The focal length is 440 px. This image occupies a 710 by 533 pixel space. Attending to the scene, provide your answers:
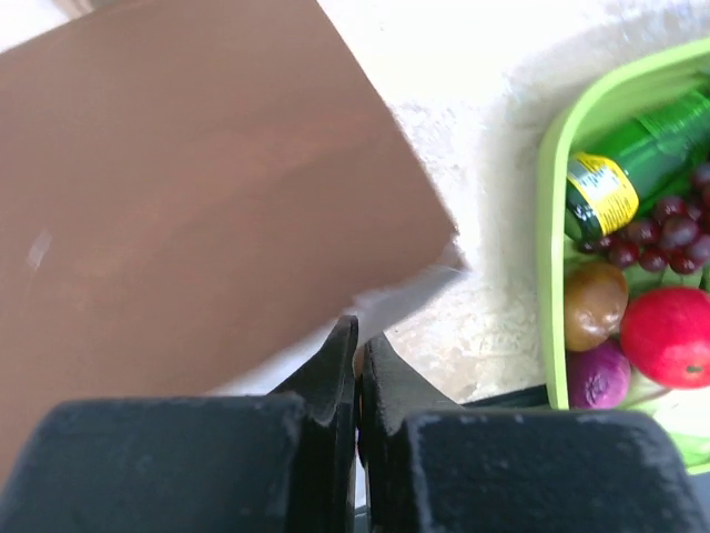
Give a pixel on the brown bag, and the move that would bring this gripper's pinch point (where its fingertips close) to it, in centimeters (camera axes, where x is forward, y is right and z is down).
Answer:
[201, 189], offset (2.1, -6.2, -5.1)

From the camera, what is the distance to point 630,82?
29.9 cm

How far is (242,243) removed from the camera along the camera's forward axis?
16.3 cm

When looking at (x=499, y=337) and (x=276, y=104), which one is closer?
(x=276, y=104)

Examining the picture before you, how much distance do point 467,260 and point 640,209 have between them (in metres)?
0.140

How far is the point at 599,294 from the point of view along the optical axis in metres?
0.346

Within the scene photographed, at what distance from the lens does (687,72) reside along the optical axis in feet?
1.094

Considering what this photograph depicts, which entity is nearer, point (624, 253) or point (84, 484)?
point (84, 484)

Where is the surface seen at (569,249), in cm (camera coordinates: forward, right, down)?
(39.7, 18.8, -2.2)

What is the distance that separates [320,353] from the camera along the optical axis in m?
0.106

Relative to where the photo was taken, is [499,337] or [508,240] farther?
[499,337]

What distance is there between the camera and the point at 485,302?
1.353ft

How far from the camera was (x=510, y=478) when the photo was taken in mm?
30

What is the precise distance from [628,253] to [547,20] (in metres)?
0.196

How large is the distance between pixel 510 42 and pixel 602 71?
0.084 meters

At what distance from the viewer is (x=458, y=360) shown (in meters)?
0.429

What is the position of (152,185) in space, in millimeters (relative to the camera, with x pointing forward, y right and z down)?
(171, -83, -34)

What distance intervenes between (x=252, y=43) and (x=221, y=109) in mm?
39
